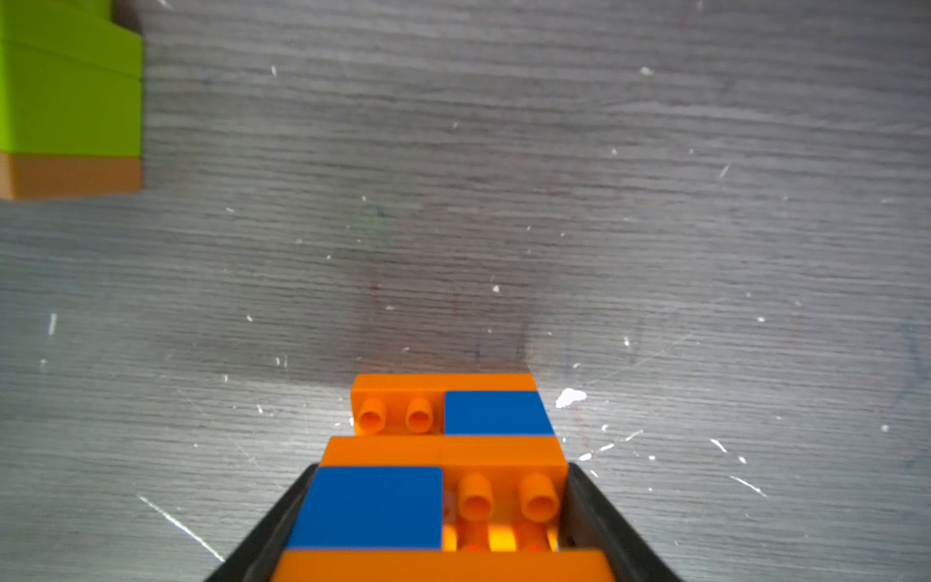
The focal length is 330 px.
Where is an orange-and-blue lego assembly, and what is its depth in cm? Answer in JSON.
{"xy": [438, 461], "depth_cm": 8.3}
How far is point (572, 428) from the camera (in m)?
0.12
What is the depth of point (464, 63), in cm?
8.6
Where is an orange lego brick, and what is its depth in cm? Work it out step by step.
Position in the image: (422, 560)
Edges: (277, 565), (608, 565)
Apparent span = 608 − 277 = 331 px
True span ≈ 6.3 cm
Distance from the camera = focal length × true span ÷ apparent span = 330 × 6.3 ÷ 331 = 6.3 cm
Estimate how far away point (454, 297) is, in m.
0.11
